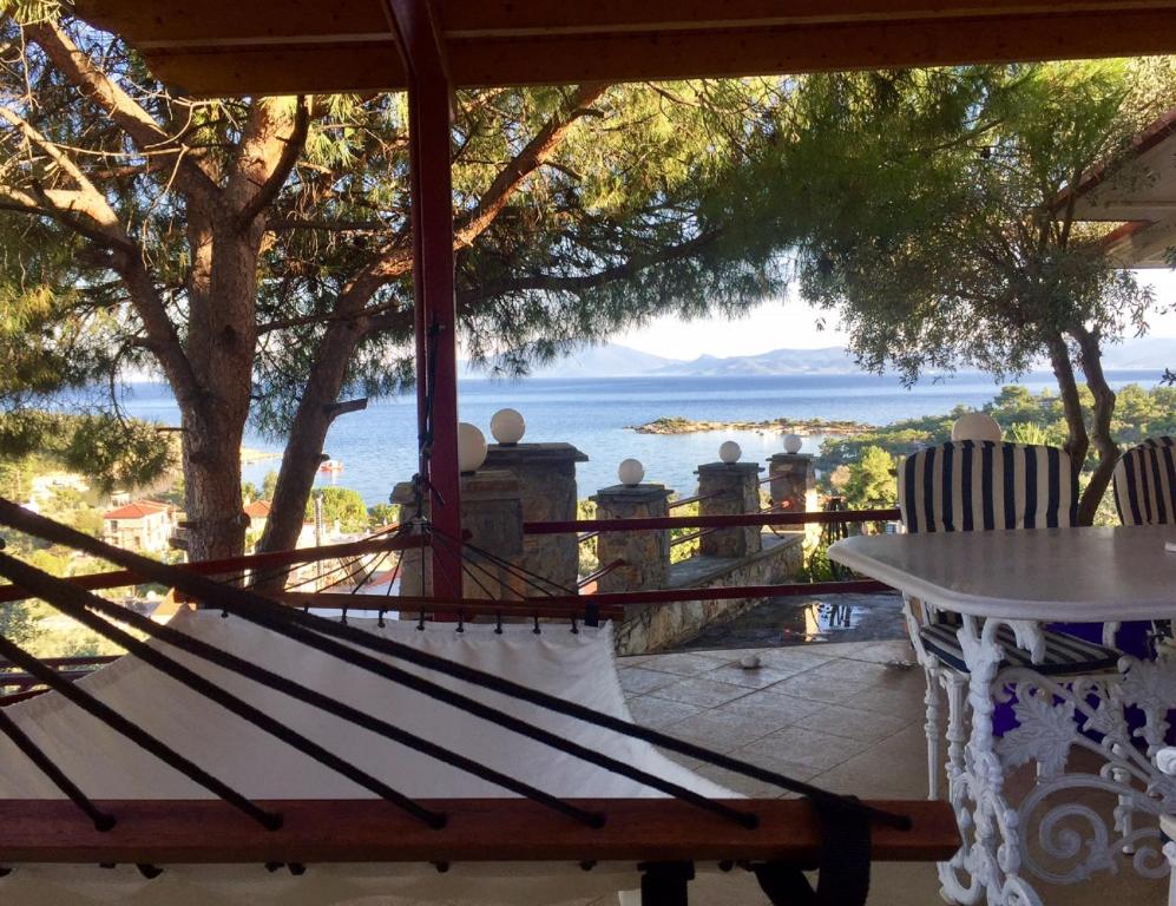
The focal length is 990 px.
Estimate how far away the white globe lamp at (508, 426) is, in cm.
546.9
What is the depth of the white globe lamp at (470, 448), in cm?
423.6
